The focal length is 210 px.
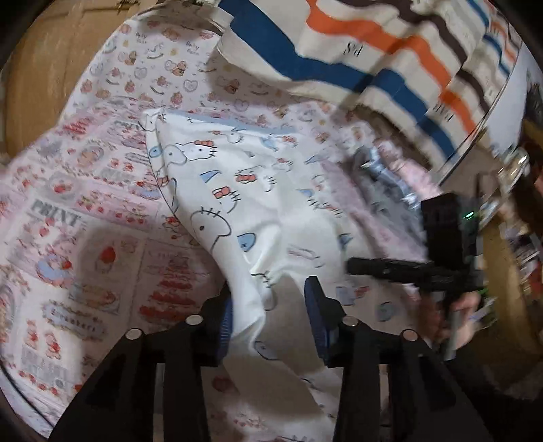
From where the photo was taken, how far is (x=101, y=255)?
99 mm

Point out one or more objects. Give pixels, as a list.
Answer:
- patterned bedspread (85, 245)

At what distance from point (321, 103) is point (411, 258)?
41.5cm

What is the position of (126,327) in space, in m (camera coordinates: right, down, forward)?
(-0.078, 0.054, 0.083)

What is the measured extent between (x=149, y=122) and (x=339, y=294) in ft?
0.96

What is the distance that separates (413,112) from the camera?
1.241ft

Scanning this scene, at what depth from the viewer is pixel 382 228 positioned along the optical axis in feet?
1.29

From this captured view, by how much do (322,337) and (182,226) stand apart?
125 millimetres

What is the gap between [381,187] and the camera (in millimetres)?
430

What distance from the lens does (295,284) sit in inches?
5.81

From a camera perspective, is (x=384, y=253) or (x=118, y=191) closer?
(x=118, y=191)

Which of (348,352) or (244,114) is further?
(244,114)

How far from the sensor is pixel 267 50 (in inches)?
10.61

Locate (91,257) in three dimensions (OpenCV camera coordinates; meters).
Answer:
(-0.112, 0.019, 0.094)

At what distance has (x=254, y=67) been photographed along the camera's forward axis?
29.0 centimetres

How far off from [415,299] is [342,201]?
0.21 m

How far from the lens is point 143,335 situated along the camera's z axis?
64mm

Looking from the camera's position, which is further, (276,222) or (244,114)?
(244,114)
